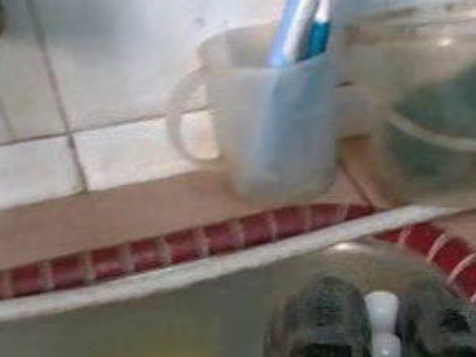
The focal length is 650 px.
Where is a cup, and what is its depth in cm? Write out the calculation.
Pixel: (275, 119)
Edges: (249, 26), (252, 198)
Apparent size = √((252 − 249)² + (198 − 26)²) = 172 px
True size ≈ 9.2 cm
Depth = focal length × true size ÷ apparent size = 650 × 9.2 ÷ 172 = 34.8 cm
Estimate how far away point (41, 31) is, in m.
0.33
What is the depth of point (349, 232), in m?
0.34
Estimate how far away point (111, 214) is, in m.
0.36
